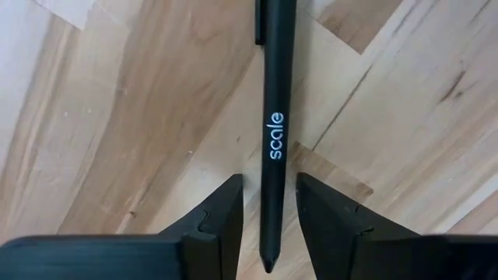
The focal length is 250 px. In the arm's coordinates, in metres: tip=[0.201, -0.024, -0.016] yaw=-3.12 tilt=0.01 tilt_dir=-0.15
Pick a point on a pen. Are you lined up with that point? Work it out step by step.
Pen: at (274, 132)
Where the gripper would land: (274, 186)
Offset right in the picture: about -0.001 m
Offset up in the picture: about 0.028 m
Picture right, in the arm's axes = (cos(yaw), sin(yaw)) = (cos(-3.12), sin(-3.12)) = (-1.000, -0.022)
Picture up, in the arm's axes = (-sin(yaw), cos(yaw)) = (0.022, -1.000)
Move = offset right * picture right + offset up * picture up = -0.001 * (-1.000, -0.022) + 0.028 * (0.022, -1.000) = (0.002, -0.028) m
New position = tip + move = (0.201, -0.024) + (0.002, -0.028) = (0.203, -0.052) m
Length of the move = sqrt(0.002^2 + (-0.028)^2) = 0.028 m
Lined up (within 0.02 m)? 0.028 >= 0.02, so no
